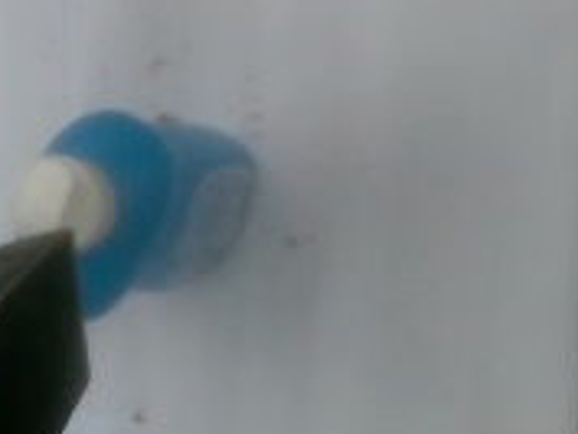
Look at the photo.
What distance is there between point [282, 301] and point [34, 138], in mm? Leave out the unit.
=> 181
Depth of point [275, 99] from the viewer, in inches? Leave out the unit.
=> 16.1
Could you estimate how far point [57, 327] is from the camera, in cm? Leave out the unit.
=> 9.6
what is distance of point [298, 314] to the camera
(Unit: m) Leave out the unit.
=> 0.412
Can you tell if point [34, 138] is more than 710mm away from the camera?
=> no
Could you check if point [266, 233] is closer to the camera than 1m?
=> yes
